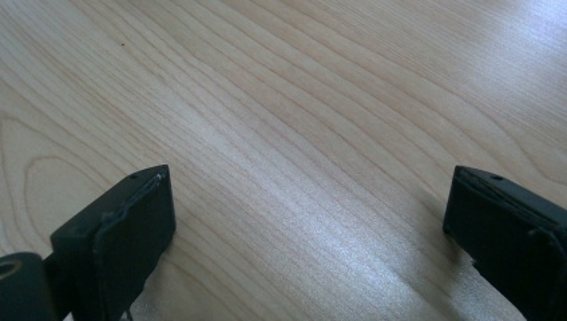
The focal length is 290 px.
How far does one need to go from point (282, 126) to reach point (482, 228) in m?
0.074

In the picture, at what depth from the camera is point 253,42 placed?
139mm

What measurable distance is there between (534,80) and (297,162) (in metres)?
0.112

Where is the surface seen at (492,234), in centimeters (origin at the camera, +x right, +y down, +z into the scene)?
(4.9, 1.8, 6.8)

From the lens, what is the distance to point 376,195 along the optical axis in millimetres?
103

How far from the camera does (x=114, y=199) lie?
0.214ft

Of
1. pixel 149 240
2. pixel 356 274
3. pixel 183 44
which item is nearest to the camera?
pixel 149 240

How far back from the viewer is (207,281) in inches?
3.58

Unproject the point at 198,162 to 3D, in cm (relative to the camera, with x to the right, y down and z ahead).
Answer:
(-3.2, 0.1, 11.0)

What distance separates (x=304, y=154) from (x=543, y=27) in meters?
0.138

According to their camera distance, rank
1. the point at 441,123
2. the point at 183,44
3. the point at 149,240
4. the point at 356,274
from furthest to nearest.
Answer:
1. the point at 183,44
2. the point at 441,123
3. the point at 356,274
4. the point at 149,240

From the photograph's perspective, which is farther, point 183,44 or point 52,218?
point 183,44

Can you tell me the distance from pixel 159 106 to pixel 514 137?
14.4cm

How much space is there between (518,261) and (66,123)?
154 mm

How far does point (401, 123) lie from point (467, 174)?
0.147 feet

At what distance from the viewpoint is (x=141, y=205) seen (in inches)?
2.69

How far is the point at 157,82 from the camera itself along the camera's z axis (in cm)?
12.8

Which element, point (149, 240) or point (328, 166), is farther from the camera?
point (328, 166)

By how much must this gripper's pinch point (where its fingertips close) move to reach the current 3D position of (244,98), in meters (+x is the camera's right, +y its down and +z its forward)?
(-0.025, -0.033, 0.011)

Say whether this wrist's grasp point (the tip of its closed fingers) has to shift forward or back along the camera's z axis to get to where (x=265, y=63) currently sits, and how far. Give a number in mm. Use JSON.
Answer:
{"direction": "forward", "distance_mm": 20}

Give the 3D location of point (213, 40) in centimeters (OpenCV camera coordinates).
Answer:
(-3.3, -5.7, 13.9)

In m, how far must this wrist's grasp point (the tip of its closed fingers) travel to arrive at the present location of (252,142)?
0.025

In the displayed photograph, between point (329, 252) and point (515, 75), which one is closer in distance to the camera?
point (329, 252)

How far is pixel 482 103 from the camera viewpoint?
12.1 centimetres

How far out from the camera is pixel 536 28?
141mm

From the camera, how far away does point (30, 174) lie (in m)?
0.108

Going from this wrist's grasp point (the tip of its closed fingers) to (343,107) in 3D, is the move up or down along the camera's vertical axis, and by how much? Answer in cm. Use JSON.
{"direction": "up", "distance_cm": 2.8}
